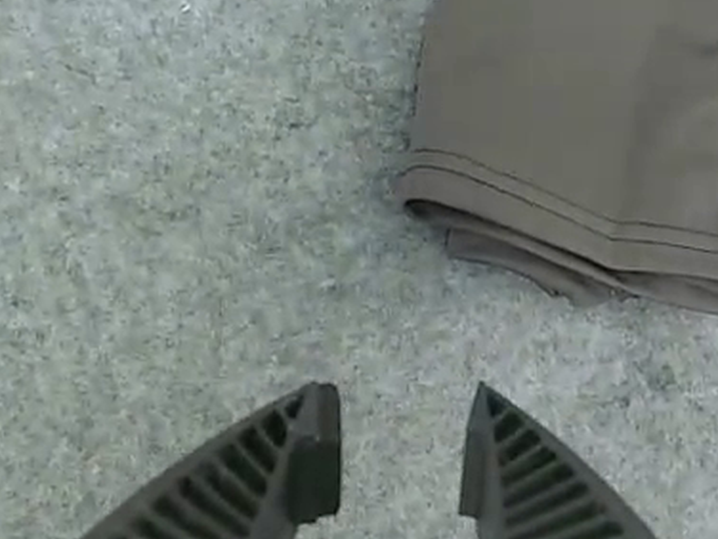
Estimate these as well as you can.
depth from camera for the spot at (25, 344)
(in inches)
11 inches
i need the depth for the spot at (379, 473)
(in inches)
12 inches
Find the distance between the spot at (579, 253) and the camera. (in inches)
12 inches
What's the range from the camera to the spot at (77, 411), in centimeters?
28 centimeters
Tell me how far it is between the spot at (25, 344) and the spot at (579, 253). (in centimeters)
19 centimeters
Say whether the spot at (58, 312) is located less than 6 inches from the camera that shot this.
no
